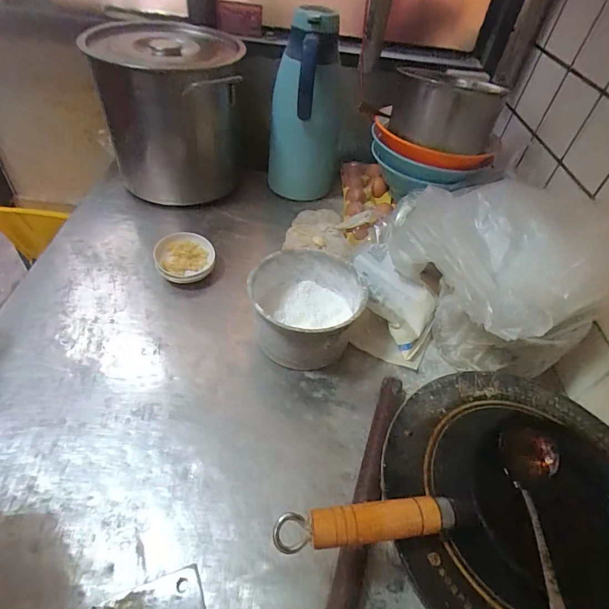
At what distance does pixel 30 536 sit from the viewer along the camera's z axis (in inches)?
14.51

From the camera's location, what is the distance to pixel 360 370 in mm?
540

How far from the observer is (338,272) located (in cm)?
56.9

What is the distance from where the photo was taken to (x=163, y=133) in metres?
0.74

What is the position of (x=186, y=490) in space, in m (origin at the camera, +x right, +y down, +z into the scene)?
(-0.127, 0.200, 0.416)

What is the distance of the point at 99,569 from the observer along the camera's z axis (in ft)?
1.18

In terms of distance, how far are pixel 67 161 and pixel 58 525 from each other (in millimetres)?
835

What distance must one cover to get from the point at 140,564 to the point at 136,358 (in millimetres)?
244

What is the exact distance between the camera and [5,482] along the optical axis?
39.3cm

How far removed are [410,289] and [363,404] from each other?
19.4cm

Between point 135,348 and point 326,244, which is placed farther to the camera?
point 326,244

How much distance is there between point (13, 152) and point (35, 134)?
105 mm

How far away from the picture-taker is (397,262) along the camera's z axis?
1.901ft

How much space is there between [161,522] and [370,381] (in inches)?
11.61

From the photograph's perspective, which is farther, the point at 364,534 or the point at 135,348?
the point at 135,348

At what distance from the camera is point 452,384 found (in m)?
0.44

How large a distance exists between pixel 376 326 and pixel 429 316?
0.08 m

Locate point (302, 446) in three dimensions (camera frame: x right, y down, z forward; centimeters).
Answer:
(-0.3, 16.9, 46.0)

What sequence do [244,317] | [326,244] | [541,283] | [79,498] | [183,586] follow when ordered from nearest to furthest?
[183,586] → [79,498] → [541,283] → [244,317] → [326,244]

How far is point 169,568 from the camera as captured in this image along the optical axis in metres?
0.37

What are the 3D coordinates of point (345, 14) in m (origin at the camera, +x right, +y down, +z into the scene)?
(0.075, -0.524, 0.700)

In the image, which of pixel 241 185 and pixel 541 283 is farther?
pixel 241 185

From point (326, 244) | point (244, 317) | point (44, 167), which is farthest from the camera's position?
point (44, 167)
